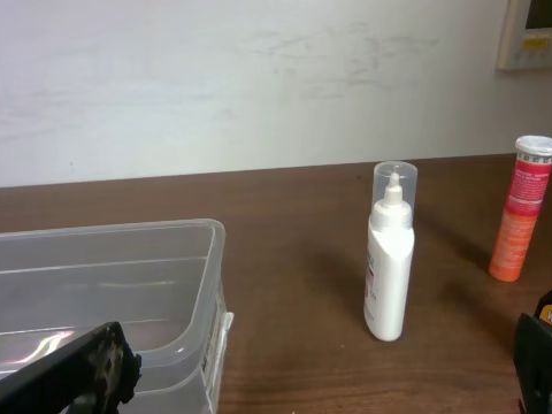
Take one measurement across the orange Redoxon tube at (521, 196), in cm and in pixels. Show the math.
Real span ≈ 13.6 cm
Endpoints: (494, 276), (542, 137)
Apparent span = √((542 - 494)² + (276 - 137)²) = 147 px
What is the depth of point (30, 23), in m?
0.505
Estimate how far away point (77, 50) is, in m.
0.524
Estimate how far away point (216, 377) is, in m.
0.251
